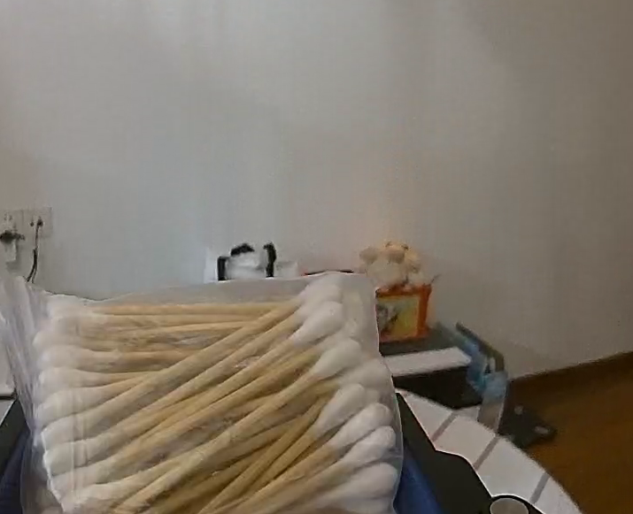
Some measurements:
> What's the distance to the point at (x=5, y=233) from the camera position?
1462 mm from the camera.
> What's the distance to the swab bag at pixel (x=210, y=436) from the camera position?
96 mm from the camera.
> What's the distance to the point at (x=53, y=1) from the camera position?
1351 mm from the camera.
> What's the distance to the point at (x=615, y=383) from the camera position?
2220 mm from the camera.
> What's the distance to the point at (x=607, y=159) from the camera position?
2087 mm from the camera.
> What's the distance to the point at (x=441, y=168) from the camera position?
1851 mm from the camera.
